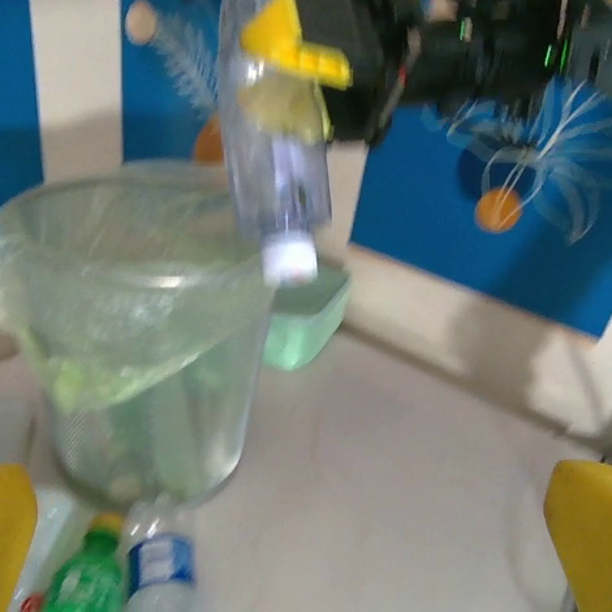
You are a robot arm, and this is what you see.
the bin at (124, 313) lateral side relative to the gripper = left
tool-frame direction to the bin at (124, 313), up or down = down
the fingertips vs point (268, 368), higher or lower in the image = lower
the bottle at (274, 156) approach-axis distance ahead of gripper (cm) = 23
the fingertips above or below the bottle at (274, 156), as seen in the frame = below
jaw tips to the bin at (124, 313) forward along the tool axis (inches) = 10
